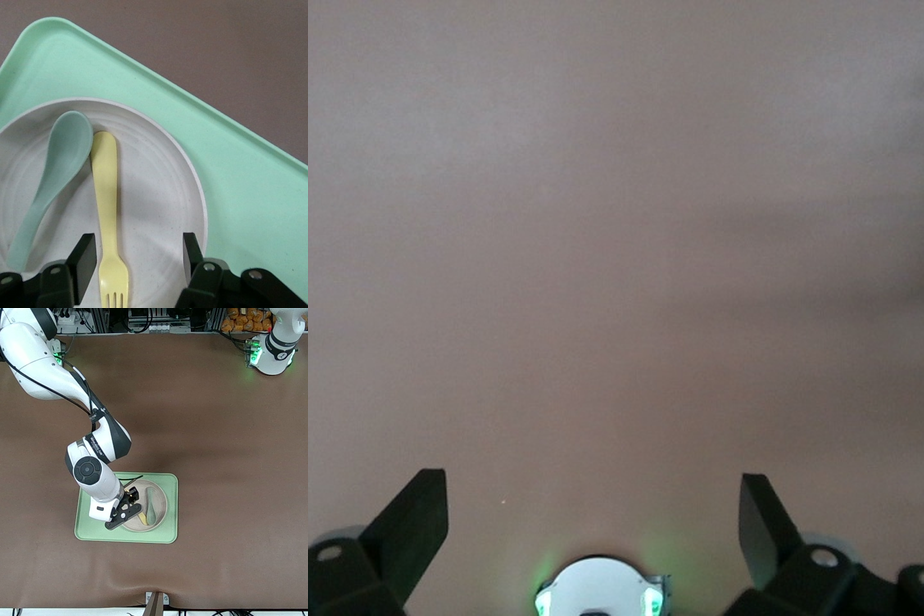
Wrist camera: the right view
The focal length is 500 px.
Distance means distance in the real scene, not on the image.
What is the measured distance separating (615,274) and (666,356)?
0.13 meters

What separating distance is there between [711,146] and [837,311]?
0.26m

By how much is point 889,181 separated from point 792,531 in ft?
1.89

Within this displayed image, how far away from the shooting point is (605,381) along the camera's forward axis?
2.125 feet

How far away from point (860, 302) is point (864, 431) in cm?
18.5

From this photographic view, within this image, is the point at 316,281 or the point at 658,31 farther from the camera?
the point at 316,281

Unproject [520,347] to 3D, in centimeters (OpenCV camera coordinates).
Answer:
(-12.1, 5.0, 63.5)

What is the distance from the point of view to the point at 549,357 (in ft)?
2.10

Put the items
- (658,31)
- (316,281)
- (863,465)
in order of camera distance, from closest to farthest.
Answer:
(658,31)
(316,281)
(863,465)

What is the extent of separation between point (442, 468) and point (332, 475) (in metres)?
0.16

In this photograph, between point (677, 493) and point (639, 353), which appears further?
point (677, 493)

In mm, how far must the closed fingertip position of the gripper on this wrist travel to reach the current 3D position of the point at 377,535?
69

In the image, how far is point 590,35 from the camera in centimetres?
53.9

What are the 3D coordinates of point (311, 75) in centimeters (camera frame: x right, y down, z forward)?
(-33.5, -25.6, 55.2)

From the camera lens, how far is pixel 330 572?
0.323 ft

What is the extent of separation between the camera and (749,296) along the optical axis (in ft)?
2.02

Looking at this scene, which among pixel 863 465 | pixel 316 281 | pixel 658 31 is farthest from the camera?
pixel 863 465

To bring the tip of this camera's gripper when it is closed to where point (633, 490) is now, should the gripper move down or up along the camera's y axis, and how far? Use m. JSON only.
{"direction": "down", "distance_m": 0.192}

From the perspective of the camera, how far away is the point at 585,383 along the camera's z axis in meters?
0.65

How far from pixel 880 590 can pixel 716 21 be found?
0.57 m

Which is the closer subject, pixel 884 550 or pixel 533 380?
pixel 533 380

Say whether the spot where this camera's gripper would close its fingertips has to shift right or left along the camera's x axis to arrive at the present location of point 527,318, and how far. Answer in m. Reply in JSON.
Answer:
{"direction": "left", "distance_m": 0.102}

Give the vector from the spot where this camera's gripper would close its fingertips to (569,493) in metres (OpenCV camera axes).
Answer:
(-0.058, 0.196, 0.531)

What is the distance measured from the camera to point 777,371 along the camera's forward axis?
2.108 feet

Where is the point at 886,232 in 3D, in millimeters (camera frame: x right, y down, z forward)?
(327, -91, 594)

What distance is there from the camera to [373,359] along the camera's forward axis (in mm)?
642

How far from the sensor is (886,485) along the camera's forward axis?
68.8cm
